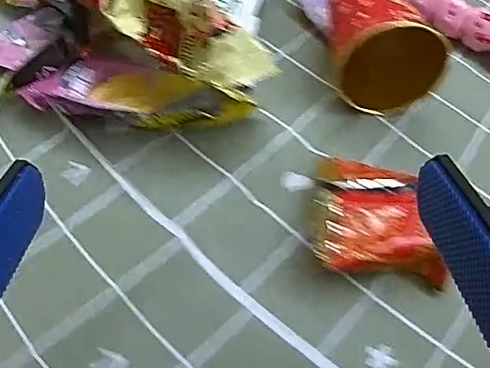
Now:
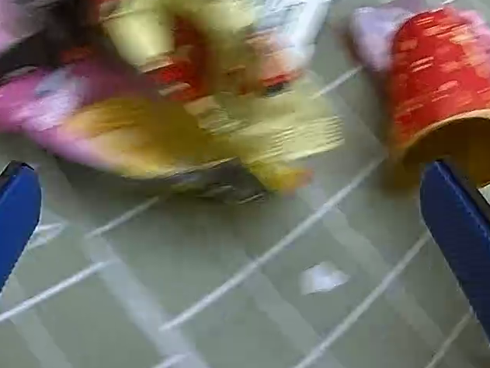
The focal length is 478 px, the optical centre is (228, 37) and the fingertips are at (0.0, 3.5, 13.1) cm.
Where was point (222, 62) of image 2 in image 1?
[184, 31]
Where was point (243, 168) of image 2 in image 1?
[211, 92]
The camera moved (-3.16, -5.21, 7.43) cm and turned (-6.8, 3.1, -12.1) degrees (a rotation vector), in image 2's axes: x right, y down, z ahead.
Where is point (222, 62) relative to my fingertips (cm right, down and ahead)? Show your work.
In image 1: (184, 31)
Lens distortion: small
Without the rotation = (184, 31) rotated by (6.8, -3.1, 12.1) degrees = (166, -38)
Parallax in y = -38 − 62 = -100 px
Pixels from centre = -38 − 37 = -75 px
Depth = (focal length × move down − pixels from centre × move ahead) / parallax = (478 × (-5.21) − (-75) × 7.43) / (-100) = (-2490.38 − (-557.25)) / (-100) = -1933.13 / (-100) = 19.3 cm
Right of the camera = (x − centre x) × depth / focal length = (222 − 228) × 19.3 / 478 = -0.2 cm
Down from the camera = (y − centre y) × depth / focal length = (62 − 37) × 19.3 / 478 = 1.0 cm
Offset = (right, down, depth) − fingertips = (-0.2, 1.0, 19.3) − (0.0, 3.5, 13.1) = (-0.2, -2.5, 6.2) cm
Between the fingers? no
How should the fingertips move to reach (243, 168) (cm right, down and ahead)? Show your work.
In image 1: (211, 92)
Lens distortion: small
Without the rotation = (211, 92) rotated by (6.8, -3.1, 12.1) degrees = (180, 28)
Parallax in y = 28 − 168 = -140 px
Pixels from centre = 28 − 37 = -9 px
Depth = (focal length × move down − pixels from centre × move ahead) / parallax = (478 × (-5.21) − (-9) × 7.43) / (-140) = (-2490.38 − (-66.87)) / (-140) = -2423.51 / (-140) = 17.3 cm
Right of the camera ≈ 0.6 cm
Down from the camera ≈ 4.9 cm
Offset = (right, down, depth) − fingertips = (0.6, 4.9, 17.3) − (0.0, 3.5, 13.1) = (0.6, 1.4, 4.2) cm
Between the fingers? no
